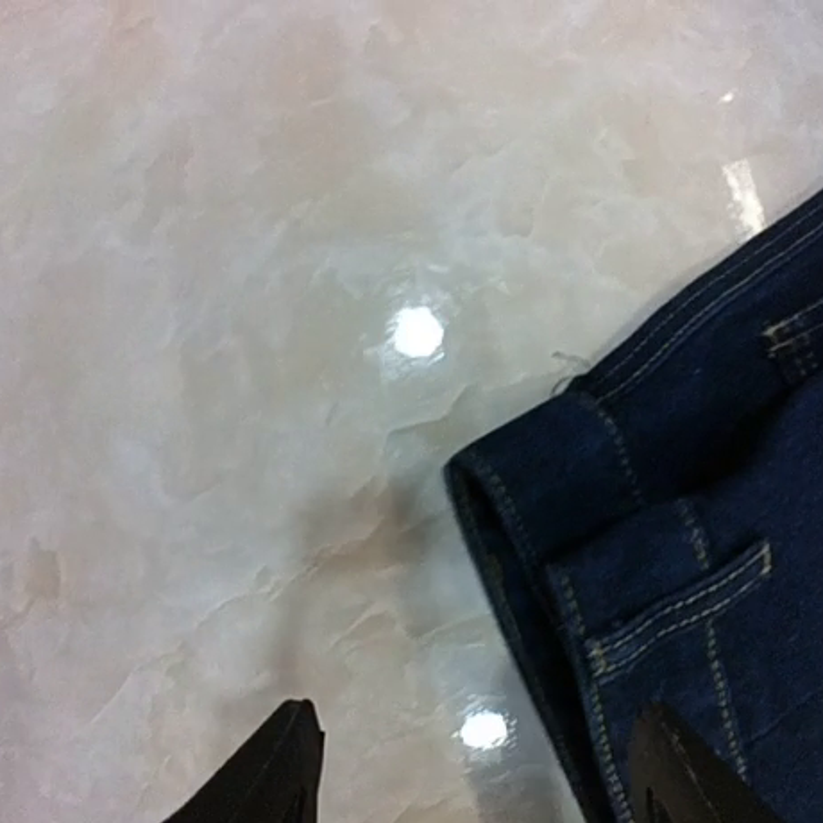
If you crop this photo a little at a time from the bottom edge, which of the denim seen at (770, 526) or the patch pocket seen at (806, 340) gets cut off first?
The denim.
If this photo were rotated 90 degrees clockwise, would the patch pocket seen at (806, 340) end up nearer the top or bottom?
Bottom.
